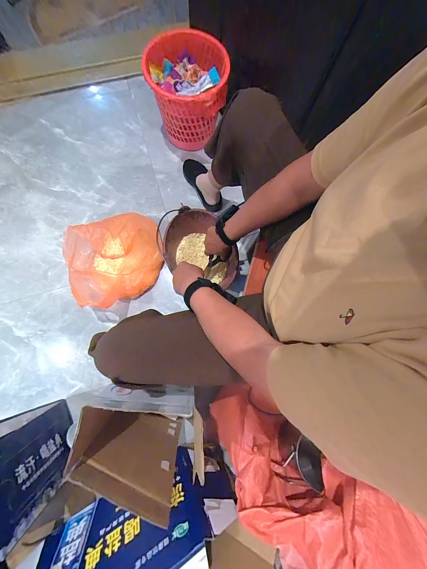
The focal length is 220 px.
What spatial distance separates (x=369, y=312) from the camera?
173 mm

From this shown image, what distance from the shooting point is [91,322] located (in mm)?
808

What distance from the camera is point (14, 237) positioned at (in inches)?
33.68

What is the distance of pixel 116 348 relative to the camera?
338 mm

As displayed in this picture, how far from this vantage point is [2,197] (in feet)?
2.946

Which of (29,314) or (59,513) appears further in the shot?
(29,314)

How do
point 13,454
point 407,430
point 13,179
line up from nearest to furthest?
point 407,430 < point 13,454 < point 13,179

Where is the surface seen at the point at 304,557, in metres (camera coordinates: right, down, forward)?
(0.165, 0.493, 0.404)

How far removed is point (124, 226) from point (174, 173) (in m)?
0.388

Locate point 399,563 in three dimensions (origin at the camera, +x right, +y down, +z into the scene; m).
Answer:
(0.255, 0.383, 0.308)

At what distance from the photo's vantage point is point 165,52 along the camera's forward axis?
0.743m

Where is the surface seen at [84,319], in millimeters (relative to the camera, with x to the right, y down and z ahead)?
(-465, 126, 809)

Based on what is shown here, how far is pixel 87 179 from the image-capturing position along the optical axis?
0.907 metres

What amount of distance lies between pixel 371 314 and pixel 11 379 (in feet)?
3.473

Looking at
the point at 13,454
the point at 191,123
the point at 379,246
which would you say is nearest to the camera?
the point at 379,246

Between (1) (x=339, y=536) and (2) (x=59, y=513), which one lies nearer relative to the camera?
(1) (x=339, y=536)

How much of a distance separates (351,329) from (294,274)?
0.155 m

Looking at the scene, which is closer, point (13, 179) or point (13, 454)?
point (13, 454)

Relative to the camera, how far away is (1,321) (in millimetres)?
802

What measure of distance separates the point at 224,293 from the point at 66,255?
23.02 inches

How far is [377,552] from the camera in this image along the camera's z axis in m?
0.313

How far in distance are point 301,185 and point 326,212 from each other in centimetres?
12.4

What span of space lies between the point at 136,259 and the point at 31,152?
0.711 m
